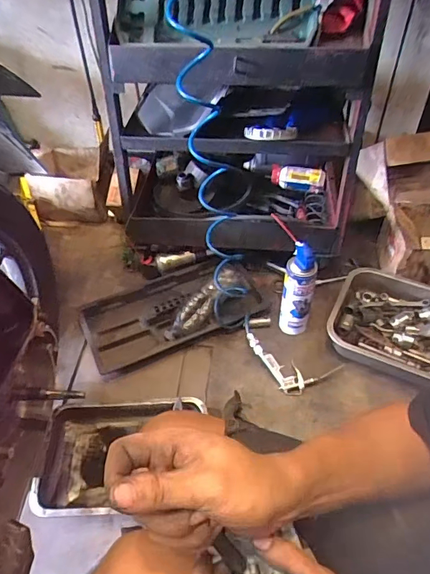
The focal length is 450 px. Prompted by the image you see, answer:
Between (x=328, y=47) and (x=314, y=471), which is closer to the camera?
(x=314, y=471)

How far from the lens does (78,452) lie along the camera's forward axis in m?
0.91

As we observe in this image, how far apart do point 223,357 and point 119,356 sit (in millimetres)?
241

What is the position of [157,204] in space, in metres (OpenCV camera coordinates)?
(-0.166, -0.235, 1.281)

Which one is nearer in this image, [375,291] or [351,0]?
[351,0]

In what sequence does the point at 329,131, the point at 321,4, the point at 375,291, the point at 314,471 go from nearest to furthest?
the point at 314,471 < the point at 321,4 < the point at 329,131 < the point at 375,291

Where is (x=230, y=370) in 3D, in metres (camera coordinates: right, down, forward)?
(0.036, 0.191, 1.018)

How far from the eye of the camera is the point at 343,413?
37.42 inches

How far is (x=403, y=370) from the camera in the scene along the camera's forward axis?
0.98 m

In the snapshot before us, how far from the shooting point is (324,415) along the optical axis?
0.94 meters

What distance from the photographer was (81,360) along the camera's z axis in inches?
40.81

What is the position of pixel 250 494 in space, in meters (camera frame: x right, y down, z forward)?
(0.022, 0.132, 0.284)

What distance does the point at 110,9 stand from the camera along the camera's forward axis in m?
1.32

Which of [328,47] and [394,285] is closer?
[328,47]

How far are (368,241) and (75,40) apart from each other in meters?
1.16

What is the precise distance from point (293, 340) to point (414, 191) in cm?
52.3

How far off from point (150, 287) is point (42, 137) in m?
0.89

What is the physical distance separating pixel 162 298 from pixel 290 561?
2.953 ft

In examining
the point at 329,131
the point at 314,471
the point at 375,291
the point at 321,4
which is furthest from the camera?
the point at 375,291

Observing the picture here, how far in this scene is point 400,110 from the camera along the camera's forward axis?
134.9 cm

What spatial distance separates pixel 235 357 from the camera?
1.05 m

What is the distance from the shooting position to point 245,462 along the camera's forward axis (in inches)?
11.72

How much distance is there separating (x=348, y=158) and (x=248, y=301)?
417 mm
